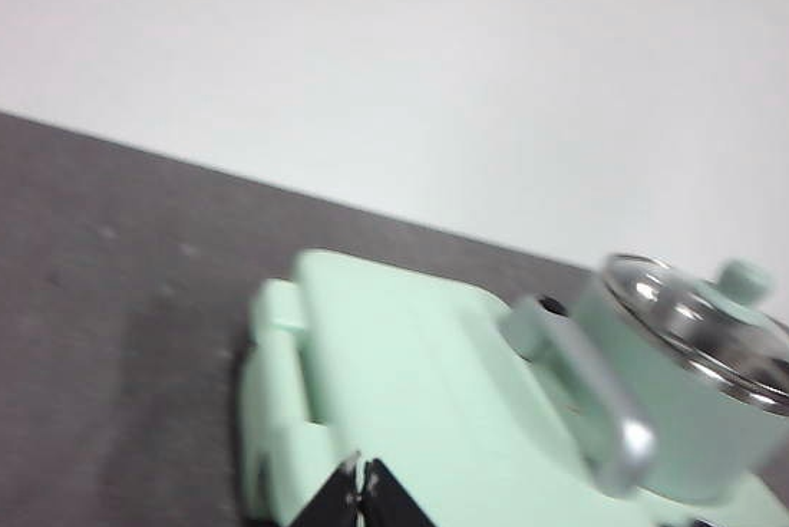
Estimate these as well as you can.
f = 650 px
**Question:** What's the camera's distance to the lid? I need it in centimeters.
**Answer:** Roughly 41.5 centimetres from the viewpoint.

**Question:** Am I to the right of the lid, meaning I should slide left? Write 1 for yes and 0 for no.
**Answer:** 0

